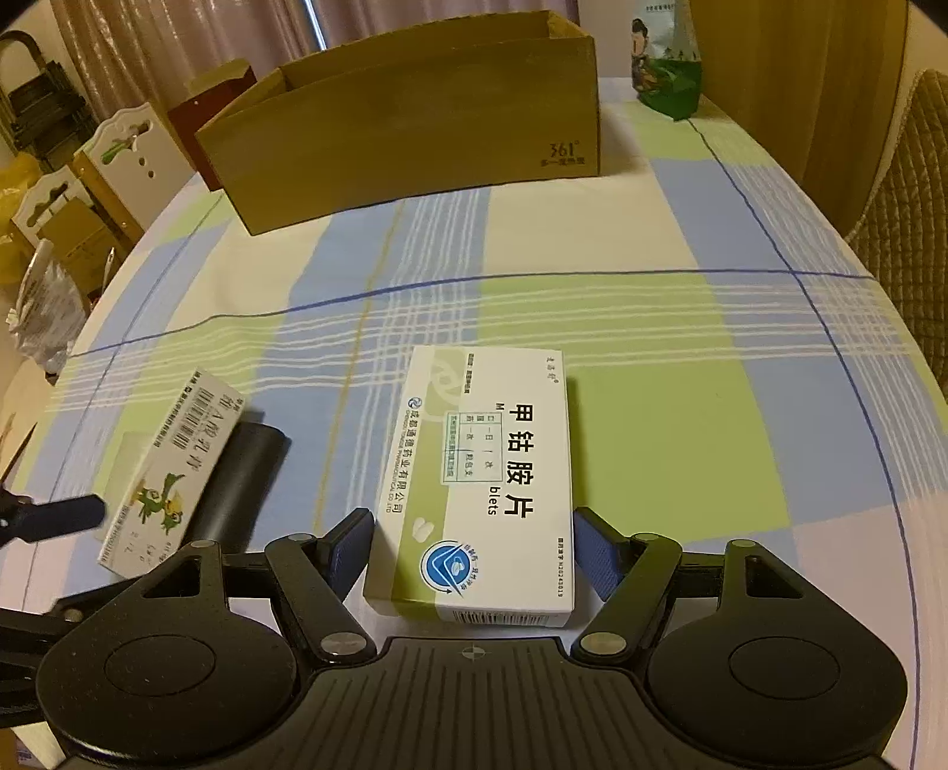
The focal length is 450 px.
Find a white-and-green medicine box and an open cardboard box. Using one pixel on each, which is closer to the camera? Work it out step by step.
White-and-green medicine box: pixel (480, 480), depth ≈ 14.3 cm
Open cardboard box: pixel (415, 131), depth ≈ 29.7 cm
Compare the depths: 14.3 < 29.7
Closer to the camera: white-and-green medicine box
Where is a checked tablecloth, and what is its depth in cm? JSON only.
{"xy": [652, 415], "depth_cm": 20.4}
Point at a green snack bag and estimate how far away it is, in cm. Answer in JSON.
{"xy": [667, 66], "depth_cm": 33.7}
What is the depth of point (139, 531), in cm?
16.8
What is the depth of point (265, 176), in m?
0.321
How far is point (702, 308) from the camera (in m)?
0.236
